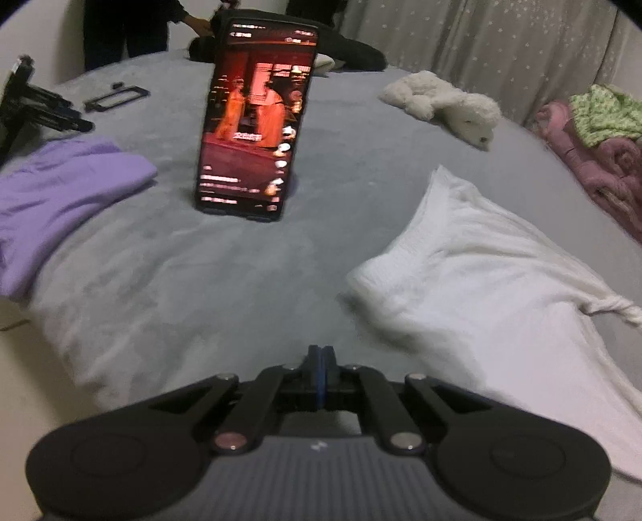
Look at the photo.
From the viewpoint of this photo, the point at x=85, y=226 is 184 mm away.
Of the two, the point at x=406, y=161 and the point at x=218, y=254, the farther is the point at x=406, y=161.
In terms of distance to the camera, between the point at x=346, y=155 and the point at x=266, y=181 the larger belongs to the point at x=346, y=155.
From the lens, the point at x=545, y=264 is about 279 mm away.
